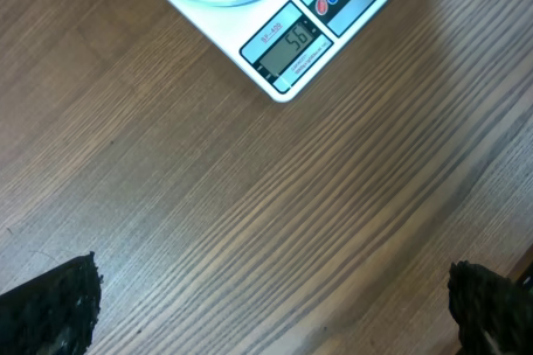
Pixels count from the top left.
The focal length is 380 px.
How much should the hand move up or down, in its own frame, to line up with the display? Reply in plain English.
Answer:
I'd say 11 millimeters up.
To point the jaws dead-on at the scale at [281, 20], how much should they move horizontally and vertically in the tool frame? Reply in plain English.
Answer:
It's 3 millimeters left and 25 millimeters up in the gripper's frame.
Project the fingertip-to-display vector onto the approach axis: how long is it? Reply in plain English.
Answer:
265 millimeters forward.
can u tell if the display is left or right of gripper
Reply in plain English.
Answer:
Hmm, right.
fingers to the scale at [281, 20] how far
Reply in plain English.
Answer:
About 273 millimeters.
